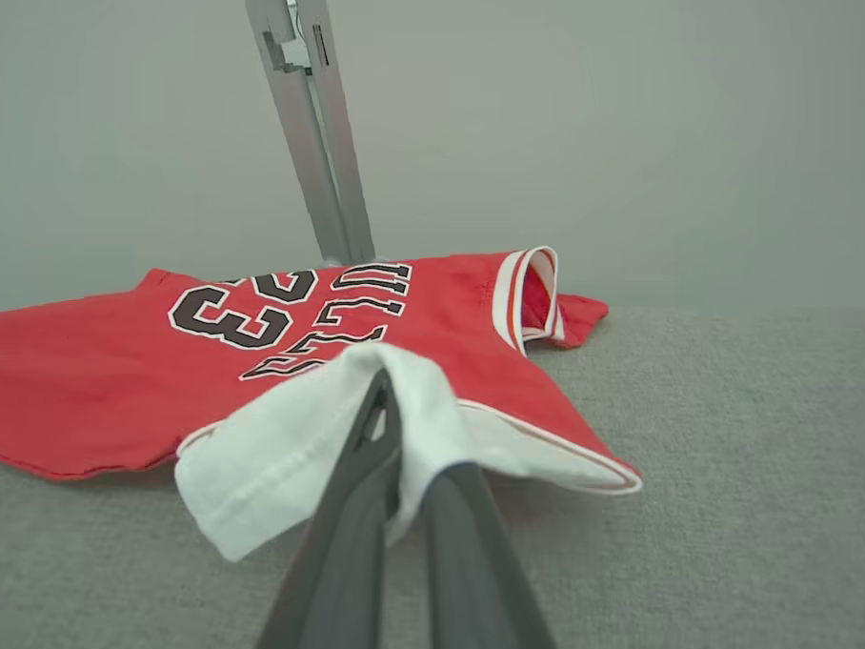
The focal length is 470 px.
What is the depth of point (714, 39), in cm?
38.1
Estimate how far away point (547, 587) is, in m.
0.173
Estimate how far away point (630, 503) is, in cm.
19.4
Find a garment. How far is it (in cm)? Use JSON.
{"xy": [66, 400], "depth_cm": 25.0}
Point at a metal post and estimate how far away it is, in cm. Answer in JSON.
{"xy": [312, 134], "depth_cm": 51.8}
